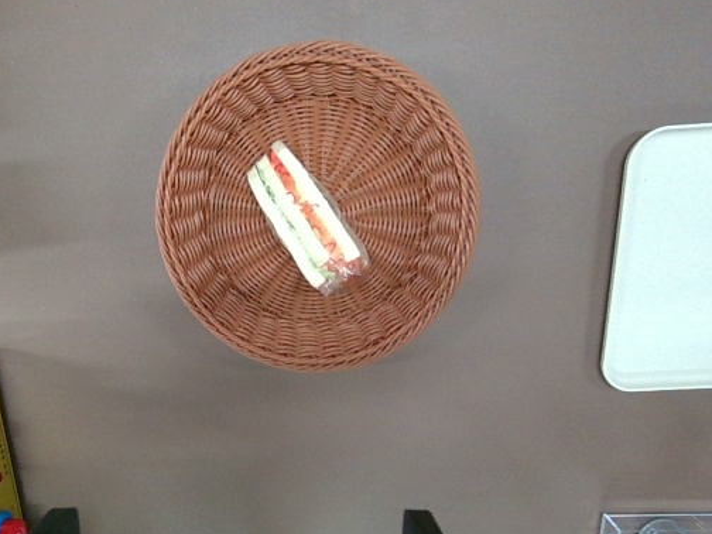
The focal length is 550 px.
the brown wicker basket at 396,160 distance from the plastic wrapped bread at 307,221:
0.127 m
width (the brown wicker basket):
0.287 m
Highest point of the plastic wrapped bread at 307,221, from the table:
0.132 m
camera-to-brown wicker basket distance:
0.515 m
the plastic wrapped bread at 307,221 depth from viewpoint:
0.455 m
